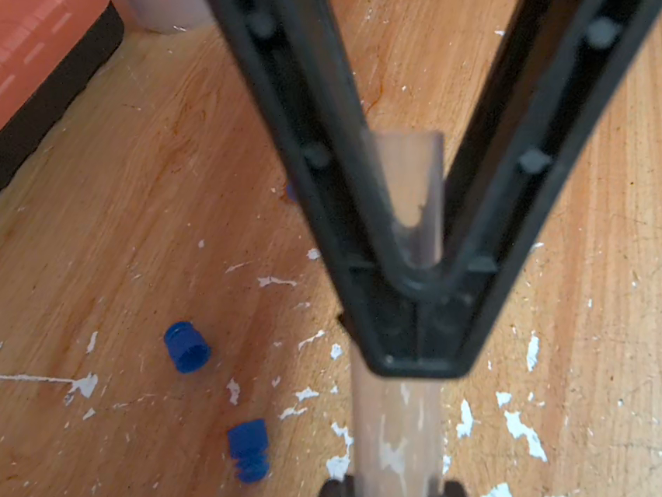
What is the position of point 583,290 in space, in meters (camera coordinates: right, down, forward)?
(0.118, 0.018, 0.230)

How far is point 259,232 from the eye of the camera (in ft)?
0.963

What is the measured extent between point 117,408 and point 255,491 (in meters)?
0.080

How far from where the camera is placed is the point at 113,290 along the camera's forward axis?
0.301 m

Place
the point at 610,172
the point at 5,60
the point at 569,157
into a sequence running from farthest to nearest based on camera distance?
the point at 5,60
the point at 610,172
the point at 569,157

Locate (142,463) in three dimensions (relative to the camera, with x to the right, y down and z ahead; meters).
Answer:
(-0.080, 0.087, 0.252)

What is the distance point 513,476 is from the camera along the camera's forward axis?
0.205 meters

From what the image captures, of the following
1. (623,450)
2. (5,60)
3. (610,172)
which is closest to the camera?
(623,450)

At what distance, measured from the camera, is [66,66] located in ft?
1.206

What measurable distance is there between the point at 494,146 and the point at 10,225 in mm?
344

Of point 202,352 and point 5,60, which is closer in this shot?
point 202,352

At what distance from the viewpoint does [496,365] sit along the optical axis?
226 millimetres

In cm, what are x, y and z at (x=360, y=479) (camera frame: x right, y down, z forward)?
(0.6, 3.7, 9.4)

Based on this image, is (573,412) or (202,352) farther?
(202,352)

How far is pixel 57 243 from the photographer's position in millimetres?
327

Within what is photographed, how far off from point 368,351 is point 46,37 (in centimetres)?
35.5

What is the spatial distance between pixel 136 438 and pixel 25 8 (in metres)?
0.261

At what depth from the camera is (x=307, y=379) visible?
248 mm

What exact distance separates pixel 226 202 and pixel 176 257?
0.127 feet

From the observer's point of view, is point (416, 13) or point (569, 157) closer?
point (569, 157)

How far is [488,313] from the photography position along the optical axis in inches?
3.03

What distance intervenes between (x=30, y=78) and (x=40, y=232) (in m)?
0.092

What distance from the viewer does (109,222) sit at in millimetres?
324
